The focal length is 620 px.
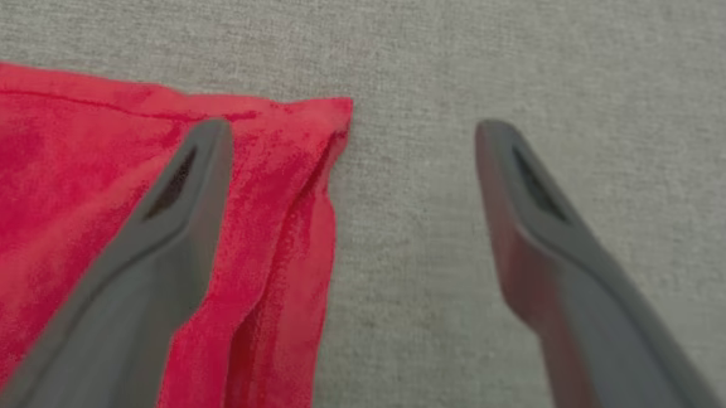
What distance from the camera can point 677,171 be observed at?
0.211m

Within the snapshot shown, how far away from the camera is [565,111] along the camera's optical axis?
0.688 feet

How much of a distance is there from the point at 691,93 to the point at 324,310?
157 mm

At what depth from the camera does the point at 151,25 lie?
0.626 ft

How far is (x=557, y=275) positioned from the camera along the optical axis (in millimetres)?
81

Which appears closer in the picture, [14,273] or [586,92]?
[14,273]

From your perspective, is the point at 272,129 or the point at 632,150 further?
the point at 632,150

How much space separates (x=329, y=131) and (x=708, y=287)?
12.8 centimetres

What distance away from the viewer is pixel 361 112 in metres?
0.194

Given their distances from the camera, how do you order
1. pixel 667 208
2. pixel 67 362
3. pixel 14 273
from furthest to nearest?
pixel 667 208
pixel 14 273
pixel 67 362

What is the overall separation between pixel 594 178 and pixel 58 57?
0.569 ft

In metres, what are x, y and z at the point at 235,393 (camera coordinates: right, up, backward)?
(-0.032, -0.046, -0.160)

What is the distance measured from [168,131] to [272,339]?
6.4 centimetres

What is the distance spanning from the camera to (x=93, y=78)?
0.573 ft

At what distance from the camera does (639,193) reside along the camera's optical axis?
0.204 m

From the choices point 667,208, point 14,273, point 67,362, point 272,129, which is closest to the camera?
point 67,362

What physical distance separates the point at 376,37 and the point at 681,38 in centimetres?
12.2

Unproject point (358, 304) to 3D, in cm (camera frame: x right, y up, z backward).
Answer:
(-0.1, -2.7, -17.5)

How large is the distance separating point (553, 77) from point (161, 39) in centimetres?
13.4

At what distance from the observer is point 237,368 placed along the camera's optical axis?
0.162 metres

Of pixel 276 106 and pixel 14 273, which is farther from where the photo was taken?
pixel 276 106

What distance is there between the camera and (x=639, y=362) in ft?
0.235

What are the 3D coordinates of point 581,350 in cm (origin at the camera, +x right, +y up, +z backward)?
(2.5, -1.6, -7.4)
